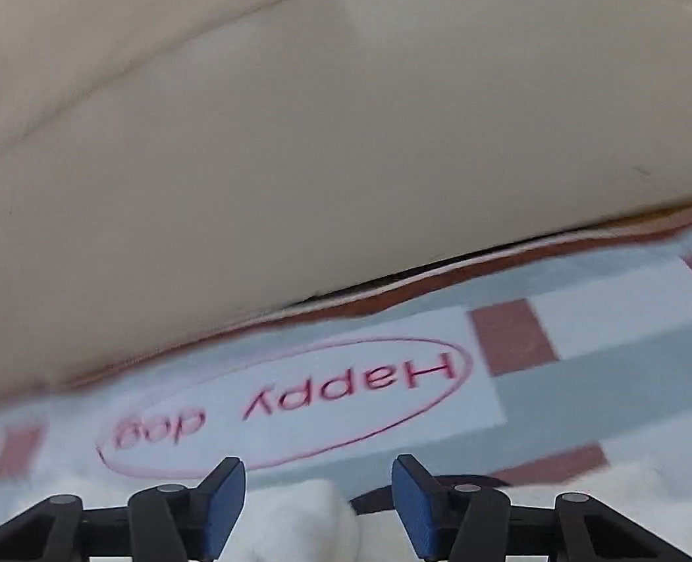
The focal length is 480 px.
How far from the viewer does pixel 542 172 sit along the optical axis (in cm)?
36.9

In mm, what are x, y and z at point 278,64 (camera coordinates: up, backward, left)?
(158, -329, 45)

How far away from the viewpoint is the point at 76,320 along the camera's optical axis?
43.0cm

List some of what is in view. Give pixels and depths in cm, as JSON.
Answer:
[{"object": "pink oval logo", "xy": [286, 401], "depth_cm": 30.8}]

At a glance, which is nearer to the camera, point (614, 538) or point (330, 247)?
point (614, 538)

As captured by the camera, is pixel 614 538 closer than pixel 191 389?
Yes

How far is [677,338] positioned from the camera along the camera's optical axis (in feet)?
0.969

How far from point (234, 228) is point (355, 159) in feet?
0.358

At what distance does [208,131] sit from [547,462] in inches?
12.52

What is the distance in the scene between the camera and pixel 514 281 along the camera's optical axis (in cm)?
37.6

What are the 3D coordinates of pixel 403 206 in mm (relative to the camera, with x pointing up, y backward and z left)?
(58, -376, -45)

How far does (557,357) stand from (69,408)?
14.24 inches

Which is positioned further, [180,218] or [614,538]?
[180,218]

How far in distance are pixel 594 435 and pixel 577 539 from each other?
8.16 inches

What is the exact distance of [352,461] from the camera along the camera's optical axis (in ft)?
0.854

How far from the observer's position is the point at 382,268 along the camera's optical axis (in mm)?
401

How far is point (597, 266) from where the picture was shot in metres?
0.372

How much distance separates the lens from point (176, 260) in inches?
15.67
